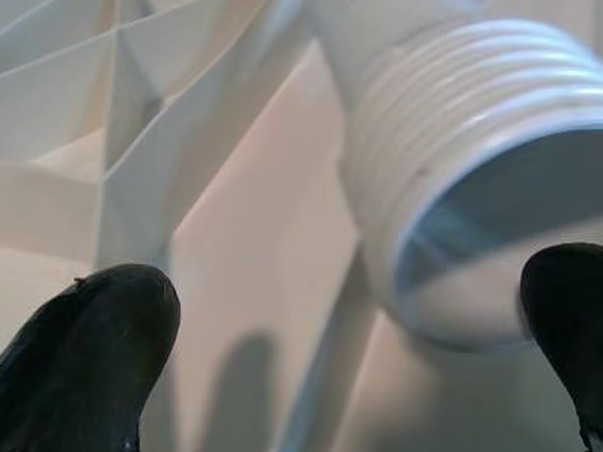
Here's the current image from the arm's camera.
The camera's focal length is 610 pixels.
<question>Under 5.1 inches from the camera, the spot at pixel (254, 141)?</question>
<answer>no</answer>
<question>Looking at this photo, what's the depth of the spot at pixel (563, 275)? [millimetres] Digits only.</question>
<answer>88</answer>
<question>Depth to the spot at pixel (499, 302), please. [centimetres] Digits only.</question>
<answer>9.8</answer>
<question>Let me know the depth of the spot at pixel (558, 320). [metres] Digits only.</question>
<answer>0.088</answer>
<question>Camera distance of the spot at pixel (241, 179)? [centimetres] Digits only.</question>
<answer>18.5</answer>
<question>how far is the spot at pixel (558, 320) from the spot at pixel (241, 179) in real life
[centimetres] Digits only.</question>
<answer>11.5</answer>
